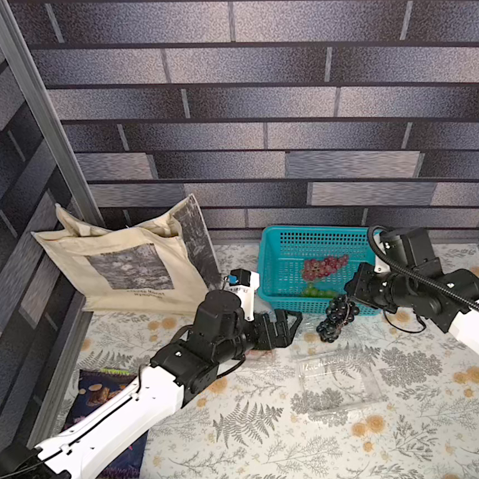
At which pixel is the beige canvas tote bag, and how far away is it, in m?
(168, 263), 0.949 m
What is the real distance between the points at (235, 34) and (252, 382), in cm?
76.0
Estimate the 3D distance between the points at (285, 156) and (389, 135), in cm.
26.8
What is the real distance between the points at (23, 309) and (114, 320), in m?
0.22
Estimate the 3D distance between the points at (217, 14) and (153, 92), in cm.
22.4
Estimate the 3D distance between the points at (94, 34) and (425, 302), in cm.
83.2
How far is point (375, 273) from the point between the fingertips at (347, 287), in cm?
10.3
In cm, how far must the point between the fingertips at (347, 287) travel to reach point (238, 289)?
22.7
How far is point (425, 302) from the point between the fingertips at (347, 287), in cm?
26.1
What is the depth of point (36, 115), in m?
0.92
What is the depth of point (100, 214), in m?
1.20
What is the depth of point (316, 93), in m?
0.93
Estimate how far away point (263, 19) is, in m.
0.82
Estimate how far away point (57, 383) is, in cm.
100.0
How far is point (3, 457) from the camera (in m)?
0.42
